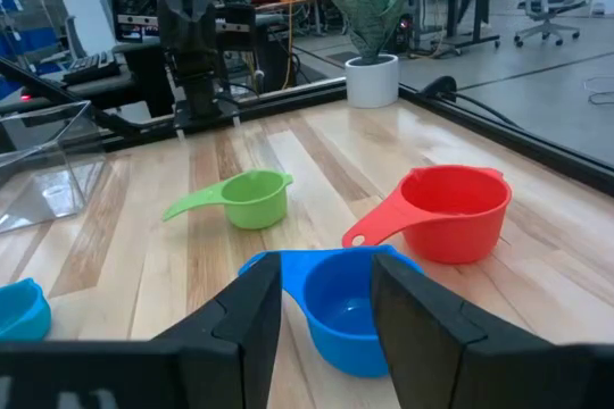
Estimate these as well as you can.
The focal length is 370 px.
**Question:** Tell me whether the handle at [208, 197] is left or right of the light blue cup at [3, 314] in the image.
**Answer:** Right

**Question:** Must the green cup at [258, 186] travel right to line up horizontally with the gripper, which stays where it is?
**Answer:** Yes

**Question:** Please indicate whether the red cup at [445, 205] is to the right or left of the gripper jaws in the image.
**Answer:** Right

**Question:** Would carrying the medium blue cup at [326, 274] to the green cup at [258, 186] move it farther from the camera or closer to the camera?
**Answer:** Farther

